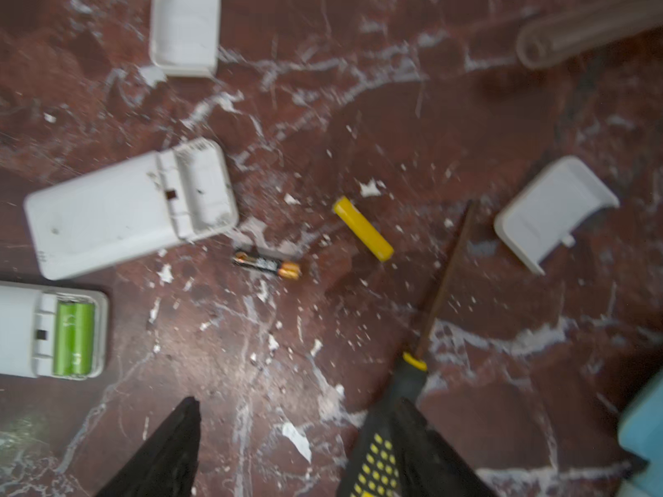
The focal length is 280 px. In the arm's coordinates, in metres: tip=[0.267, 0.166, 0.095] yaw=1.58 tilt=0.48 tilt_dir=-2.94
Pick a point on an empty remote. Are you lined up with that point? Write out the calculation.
Empty remote: pixel (119, 210)
Where the gripper would land: (301, 334)
Gap right in the image ≈ -0.108 m
Gap up in the image ≈ 0.073 m
Image right, in the arm's axes = (cos(yaw), sin(yaw)) = (cos(1.58), sin(1.58)) = (-0.009, 1.000)
Image up, in the arm's axes = (-sin(yaw), cos(yaw)) = (-1.000, -0.009)
Move = gap right × image right + gap up × image up = -0.108 × (-0.009, 1.000) + 0.073 × (-1.000, -0.009) = (-0.072, -0.109) m
Target = tip + move = (0.267, 0.166) + (-0.072, -0.109) = (0.195, 0.057) m
Distance to move = √((-0.072)² + (-0.109)²) = 0.131 m
Lined up (within 0.02 m)? 0.131 ≥ 0.02, so no
